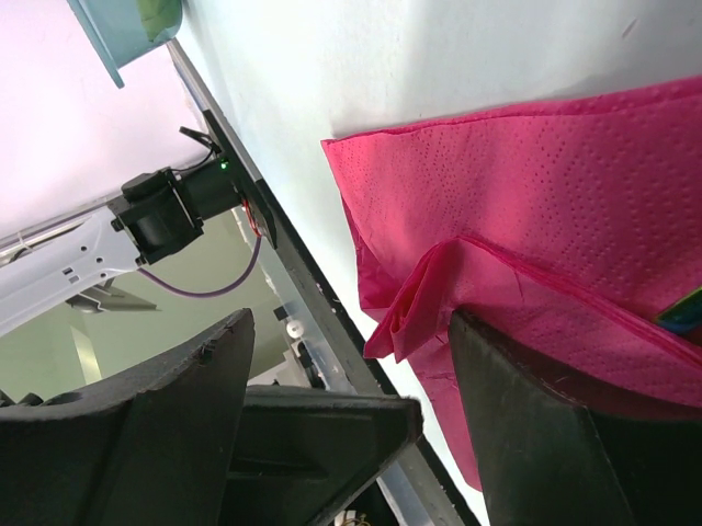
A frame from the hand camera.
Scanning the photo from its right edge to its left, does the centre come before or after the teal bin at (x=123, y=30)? Before.
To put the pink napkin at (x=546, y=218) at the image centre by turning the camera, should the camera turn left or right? Right.
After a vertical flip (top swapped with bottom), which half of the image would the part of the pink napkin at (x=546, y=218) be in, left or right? Right.
